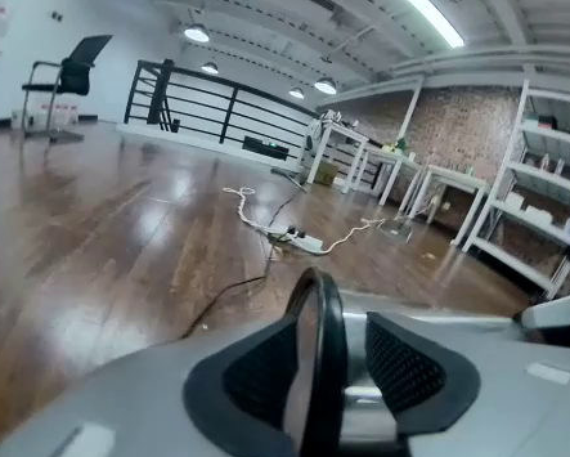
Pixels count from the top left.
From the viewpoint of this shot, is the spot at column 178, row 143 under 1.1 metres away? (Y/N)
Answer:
N
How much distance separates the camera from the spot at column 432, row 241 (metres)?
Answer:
1.448 metres
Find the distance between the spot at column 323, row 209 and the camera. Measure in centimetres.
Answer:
133.2 centimetres
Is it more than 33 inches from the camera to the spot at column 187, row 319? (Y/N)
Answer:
N
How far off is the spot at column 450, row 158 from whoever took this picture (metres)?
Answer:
2.166 metres
